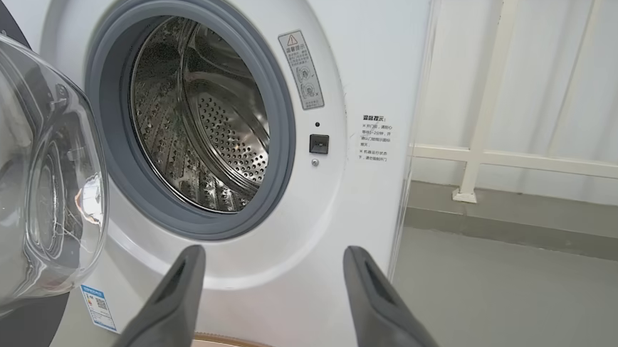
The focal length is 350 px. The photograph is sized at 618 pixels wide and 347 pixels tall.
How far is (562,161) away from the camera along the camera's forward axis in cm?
118.1

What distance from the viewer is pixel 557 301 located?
2.871 ft

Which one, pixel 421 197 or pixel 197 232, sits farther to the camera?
pixel 421 197

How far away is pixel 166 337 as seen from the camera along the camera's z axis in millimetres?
71

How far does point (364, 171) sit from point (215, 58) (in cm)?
53.0

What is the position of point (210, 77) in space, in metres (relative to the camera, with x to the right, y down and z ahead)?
(-0.226, -0.215, 0.805)

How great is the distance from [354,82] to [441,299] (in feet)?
2.282

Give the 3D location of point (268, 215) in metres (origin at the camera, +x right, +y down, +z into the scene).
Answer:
(-0.056, 0.056, 0.465)

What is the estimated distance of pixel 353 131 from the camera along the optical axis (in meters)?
0.377

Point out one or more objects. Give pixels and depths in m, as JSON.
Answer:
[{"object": "white railing", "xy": [552, 162], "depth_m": 1.191}, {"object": "white washing machine", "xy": [371, 35], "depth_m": 0.348}]

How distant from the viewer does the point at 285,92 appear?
40.7cm

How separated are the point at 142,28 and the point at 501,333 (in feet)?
2.899

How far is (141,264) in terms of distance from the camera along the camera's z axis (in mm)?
552

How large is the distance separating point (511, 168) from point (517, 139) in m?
0.104

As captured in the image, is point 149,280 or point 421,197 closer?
point 149,280

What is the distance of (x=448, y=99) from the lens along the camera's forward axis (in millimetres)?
1330

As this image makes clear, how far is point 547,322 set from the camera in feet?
2.624

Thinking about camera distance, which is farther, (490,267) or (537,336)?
(490,267)
